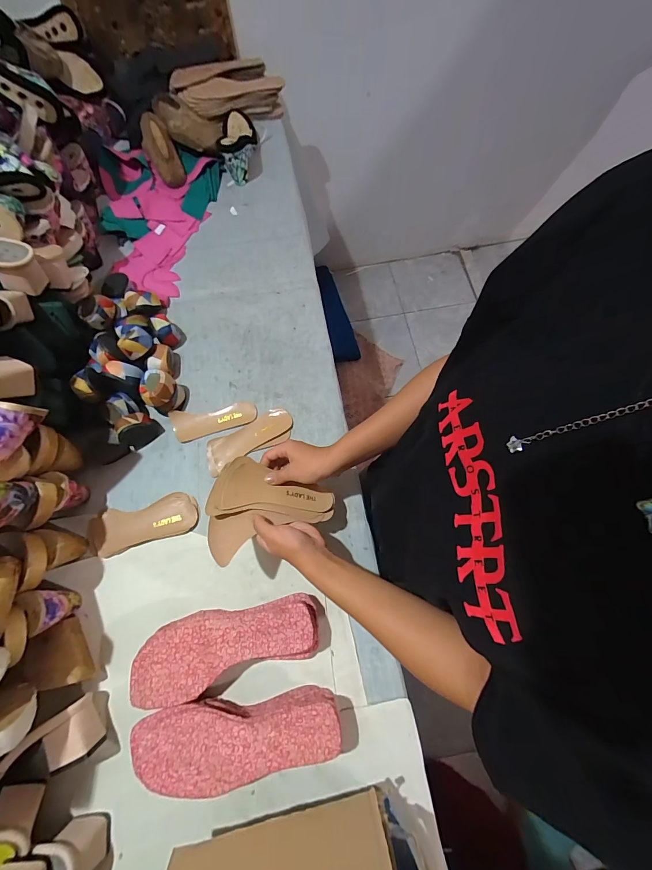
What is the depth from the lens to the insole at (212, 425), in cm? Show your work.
Opposite edges: (173, 428), (257, 416)
True span parallel to the image plane ≈ 15.6 cm
Span in the image = √((257 - 173)² + (428 - 416)²) = 85 px
Focal length ≈ 340 px
Depth = focal length × true span / span in the image = 340 × 15.6 / 85 = 62.4 cm
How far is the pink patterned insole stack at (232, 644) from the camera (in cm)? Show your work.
Opposite edges: (130, 686), (320, 612)
True span parallel to the image plane ≈ 28.7 cm
Span in the image = √((320 - 130)² + (686 - 612)²) = 204 px
Depth = focal length × true span / span in the image = 340 × 28.7 / 204 = 47.8 cm
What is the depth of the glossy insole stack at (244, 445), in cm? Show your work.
Opposite edges: (207, 462), (292, 417)
True span parallel to the image plane ≈ 17.1 cm
Span in the image = √((292 - 207)² + (462 - 417)²) = 96 px
Depth = focal length × true span / span in the image = 340 × 17.1 / 96 = 60.6 cm
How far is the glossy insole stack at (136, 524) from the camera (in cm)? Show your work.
Opposite edges: (88, 540), (198, 505)
True span parallel to the image plane ≈ 19.2 cm
Span in the image = √((198 - 88)² + (540 - 505)²) = 115 px
Depth = focal length × true span / span in the image = 340 × 19.2 / 115 = 56.8 cm
